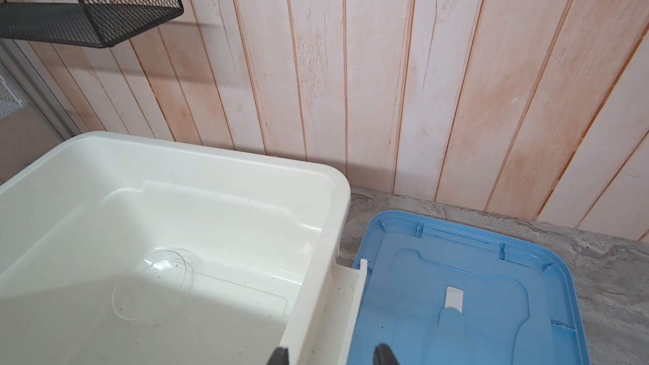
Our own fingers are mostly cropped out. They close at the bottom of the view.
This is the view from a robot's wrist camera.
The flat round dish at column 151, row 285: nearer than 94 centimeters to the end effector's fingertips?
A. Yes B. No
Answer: A.
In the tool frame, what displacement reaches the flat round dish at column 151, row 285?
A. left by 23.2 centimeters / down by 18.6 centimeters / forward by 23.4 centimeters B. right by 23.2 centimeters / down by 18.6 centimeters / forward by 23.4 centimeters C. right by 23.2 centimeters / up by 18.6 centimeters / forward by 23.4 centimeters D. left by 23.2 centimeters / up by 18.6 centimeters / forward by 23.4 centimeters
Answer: A.
